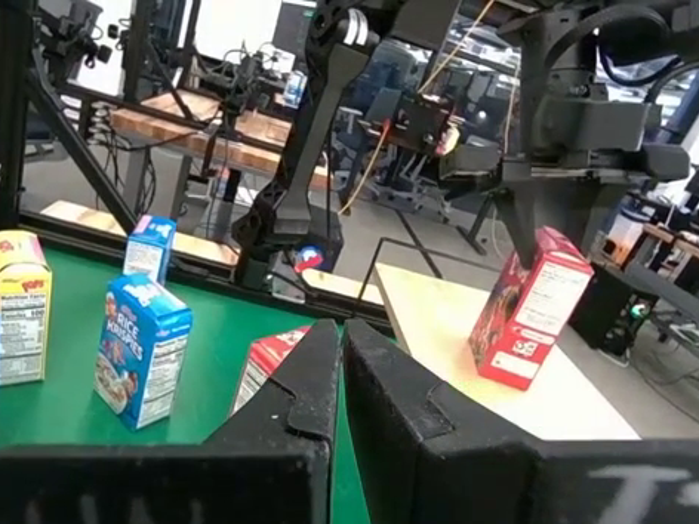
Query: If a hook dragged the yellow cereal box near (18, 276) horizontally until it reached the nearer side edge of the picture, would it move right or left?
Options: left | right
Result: left
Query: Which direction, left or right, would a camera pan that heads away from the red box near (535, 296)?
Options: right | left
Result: left
